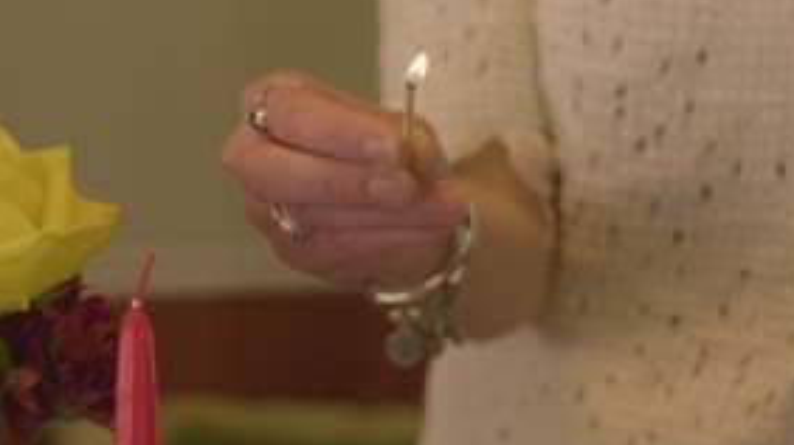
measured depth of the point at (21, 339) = 90.9 cm
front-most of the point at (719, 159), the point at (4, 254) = the point at (4, 254)
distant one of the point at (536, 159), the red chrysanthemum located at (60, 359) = the point at (536, 159)
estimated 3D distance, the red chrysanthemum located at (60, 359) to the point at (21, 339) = 1.7 cm
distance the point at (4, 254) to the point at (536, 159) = 51.6 cm
